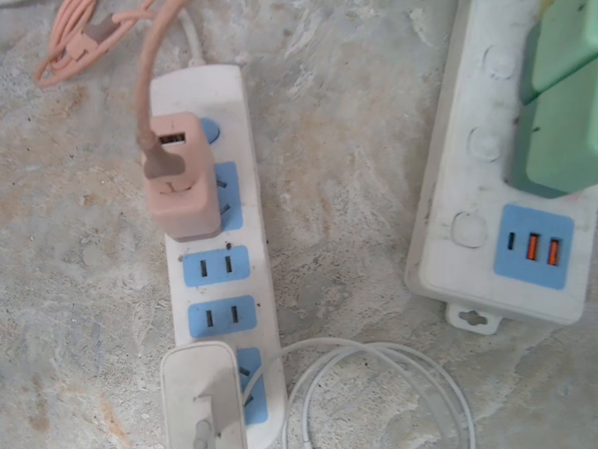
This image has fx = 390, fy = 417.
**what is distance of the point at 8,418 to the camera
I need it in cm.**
approximately 20.3 centimeters

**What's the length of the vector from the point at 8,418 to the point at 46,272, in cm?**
approximately 8.1 centimeters

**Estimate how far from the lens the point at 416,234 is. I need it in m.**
approximately 0.217 meters

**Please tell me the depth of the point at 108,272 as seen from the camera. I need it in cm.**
approximately 22.3 centimeters

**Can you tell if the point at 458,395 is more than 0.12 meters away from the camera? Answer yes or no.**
yes

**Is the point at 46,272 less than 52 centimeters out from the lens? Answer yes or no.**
yes

